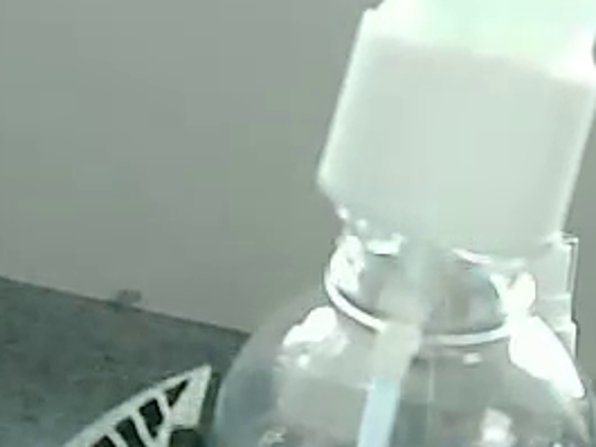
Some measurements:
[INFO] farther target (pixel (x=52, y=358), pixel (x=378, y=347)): Pixel (x=52, y=358)
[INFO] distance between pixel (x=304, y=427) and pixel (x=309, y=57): 14.1 inches
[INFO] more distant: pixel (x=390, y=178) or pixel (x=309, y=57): Pixel (x=309, y=57)
